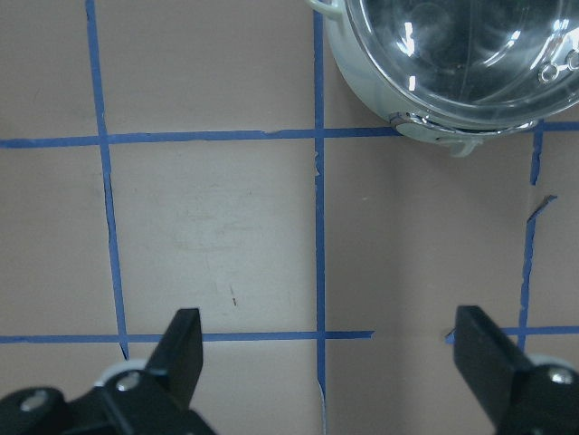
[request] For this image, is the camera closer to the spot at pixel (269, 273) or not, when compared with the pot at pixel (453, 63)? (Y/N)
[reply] N
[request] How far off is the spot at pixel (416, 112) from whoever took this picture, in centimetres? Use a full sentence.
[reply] Along the camera's viewing axis, the spot at pixel (416, 112) is 34.2 centimetres out.
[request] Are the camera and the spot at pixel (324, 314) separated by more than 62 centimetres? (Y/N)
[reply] N
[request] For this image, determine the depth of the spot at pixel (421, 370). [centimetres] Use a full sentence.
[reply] From the lens, the spot at pixel (421, 370) is about 51.1 centimetres away.
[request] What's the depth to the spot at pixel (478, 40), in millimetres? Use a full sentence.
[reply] The range from the camera to the spot at pixel (478, 40) is 404 millimetres.
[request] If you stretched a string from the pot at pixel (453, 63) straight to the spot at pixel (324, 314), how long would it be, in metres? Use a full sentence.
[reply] The straight-line distance between the pot at pixel (453, 63) and the spot at pixel (324, 314) is 0.302 metres.
